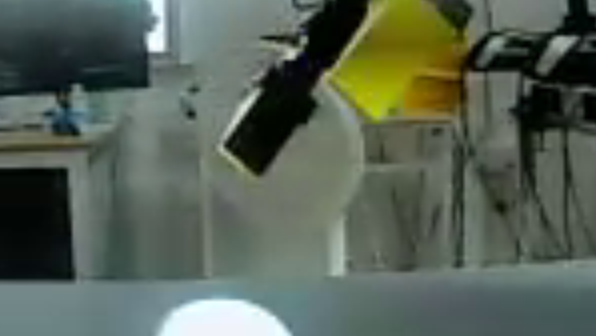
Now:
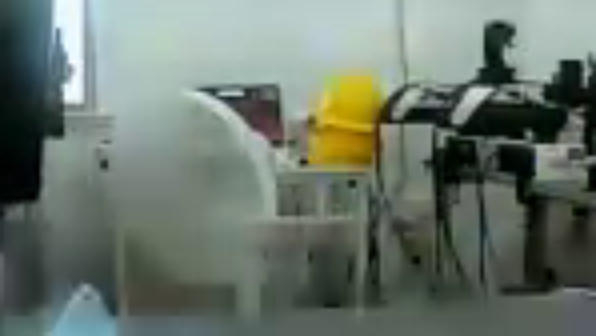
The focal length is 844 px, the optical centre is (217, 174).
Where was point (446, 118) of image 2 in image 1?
[530, 66]
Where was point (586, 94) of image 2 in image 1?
out of view
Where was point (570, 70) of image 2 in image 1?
out of view
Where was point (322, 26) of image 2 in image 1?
out of view
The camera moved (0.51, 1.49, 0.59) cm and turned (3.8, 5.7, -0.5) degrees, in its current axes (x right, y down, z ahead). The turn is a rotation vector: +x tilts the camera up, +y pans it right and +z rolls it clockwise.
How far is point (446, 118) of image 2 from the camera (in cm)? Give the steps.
Same point in image 1: (530, 66)
Lens distortion: too large to triangulate
Depth by eye ≈ 182.6 cm
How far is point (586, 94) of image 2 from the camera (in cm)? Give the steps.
Same point in image 1: out of view, so can't triangulate
Depth by eye ≈ 173.3 cm
